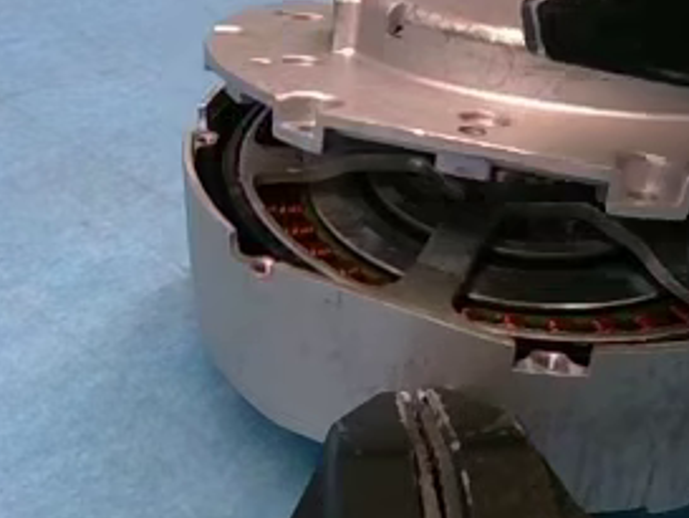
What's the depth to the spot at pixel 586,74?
Approximately 10.6 cm.

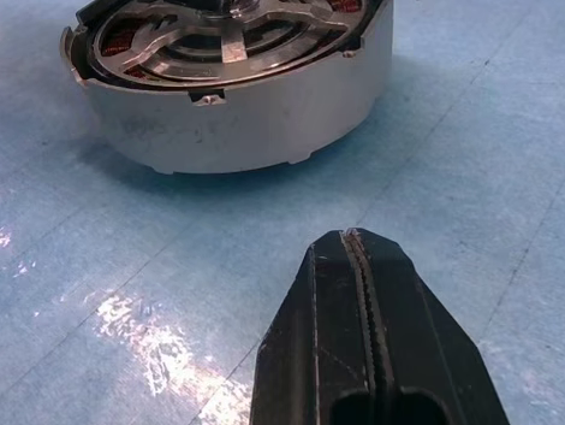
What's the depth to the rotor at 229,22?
Approximately 13.2 cm.

